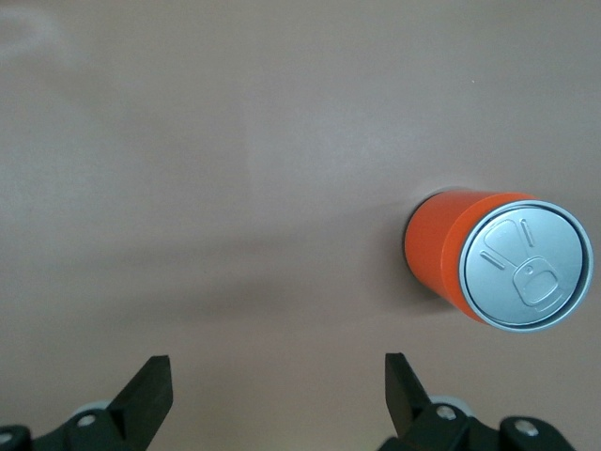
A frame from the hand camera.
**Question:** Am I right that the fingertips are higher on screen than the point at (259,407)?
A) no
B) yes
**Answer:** B)

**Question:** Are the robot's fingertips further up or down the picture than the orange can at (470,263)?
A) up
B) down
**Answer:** B)

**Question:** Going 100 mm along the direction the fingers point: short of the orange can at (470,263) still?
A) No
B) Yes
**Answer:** B)

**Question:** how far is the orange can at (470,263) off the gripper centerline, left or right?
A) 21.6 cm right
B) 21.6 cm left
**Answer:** A)

